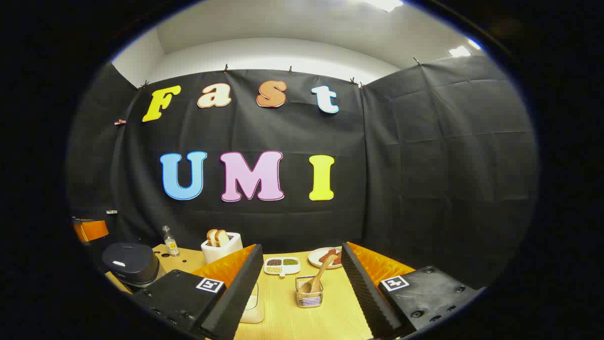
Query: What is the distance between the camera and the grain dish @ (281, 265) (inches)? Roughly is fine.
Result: That's 24 in.
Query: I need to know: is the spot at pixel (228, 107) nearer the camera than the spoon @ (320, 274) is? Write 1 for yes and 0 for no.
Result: 0
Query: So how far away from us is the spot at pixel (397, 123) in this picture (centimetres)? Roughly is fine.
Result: I'd say 95 cm.
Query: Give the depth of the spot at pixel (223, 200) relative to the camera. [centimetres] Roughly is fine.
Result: The depth is 86 cm.
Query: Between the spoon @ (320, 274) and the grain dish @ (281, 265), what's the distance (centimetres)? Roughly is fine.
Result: About 29 cm apart.
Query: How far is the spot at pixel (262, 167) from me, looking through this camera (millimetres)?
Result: 943 mm, roughly.
